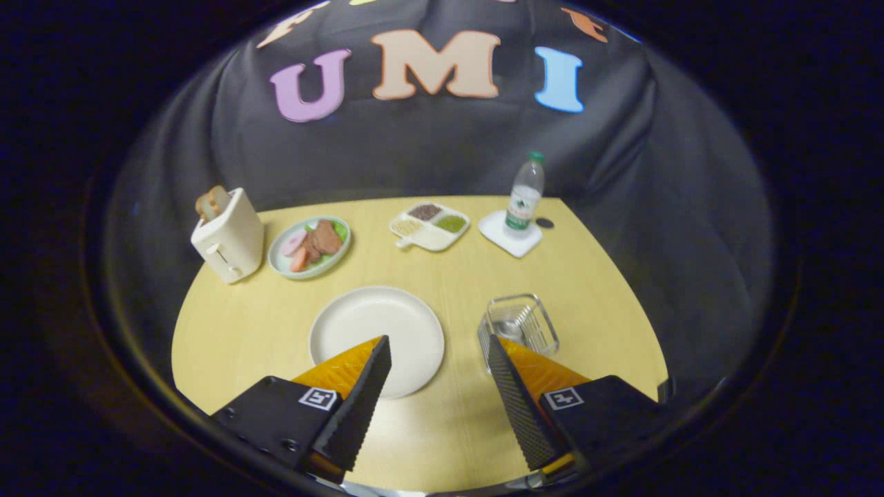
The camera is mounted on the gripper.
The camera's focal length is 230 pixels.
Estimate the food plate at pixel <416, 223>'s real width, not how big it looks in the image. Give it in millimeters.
about 180 mm
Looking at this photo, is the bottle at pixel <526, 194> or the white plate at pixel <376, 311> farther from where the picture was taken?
the bottle
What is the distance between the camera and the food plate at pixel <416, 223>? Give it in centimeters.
about 52.5 cm
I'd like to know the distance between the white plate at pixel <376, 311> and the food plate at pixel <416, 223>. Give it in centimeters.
about 26.8 cm
